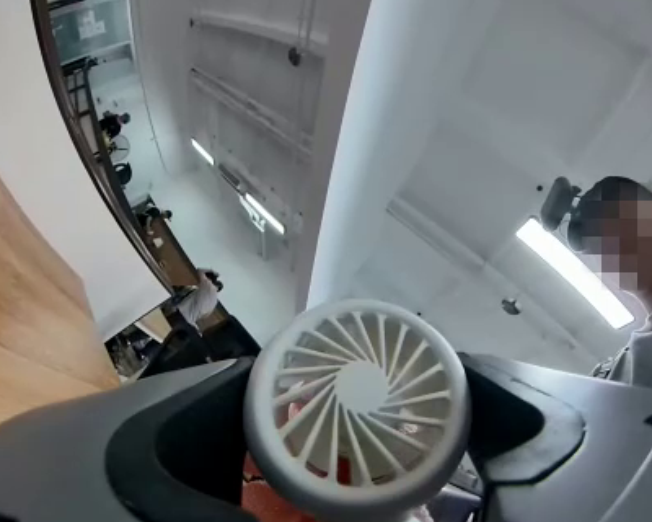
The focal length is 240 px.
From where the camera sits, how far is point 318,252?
2.370m

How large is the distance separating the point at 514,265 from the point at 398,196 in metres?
1.665

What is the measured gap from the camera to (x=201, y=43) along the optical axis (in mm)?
3895

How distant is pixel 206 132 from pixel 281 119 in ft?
10.115

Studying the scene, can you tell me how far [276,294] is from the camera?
4946 millimetres

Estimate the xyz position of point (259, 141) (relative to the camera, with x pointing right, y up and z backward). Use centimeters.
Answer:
(-126.9, 221.4, -424.9)

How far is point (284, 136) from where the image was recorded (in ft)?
12.086

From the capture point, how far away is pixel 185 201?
5.328 meters

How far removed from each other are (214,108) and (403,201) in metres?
4.768

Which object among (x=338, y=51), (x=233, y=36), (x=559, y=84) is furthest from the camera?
(x=233, y=36)

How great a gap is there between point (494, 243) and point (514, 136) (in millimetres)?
1234

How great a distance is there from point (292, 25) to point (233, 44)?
165.0 centimetres

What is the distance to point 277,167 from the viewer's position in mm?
4288

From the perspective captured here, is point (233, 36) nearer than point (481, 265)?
No

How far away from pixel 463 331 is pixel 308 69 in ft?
14.271

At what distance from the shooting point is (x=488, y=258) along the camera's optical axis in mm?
2621

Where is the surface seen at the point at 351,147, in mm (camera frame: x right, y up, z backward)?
(161, 757, -1535)

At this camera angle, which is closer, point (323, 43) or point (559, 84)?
point (559, 84)

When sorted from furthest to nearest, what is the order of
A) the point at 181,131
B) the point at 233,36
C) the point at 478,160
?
the point at 181,131 > the point at 233,36 > the point at 478,160

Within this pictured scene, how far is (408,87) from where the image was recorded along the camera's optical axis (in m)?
1.468

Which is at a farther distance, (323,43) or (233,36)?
(233,36)

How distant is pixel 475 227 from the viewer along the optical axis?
2557 millimetres

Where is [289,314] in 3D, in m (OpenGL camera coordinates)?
(-0.724, -1.045, -4.840)
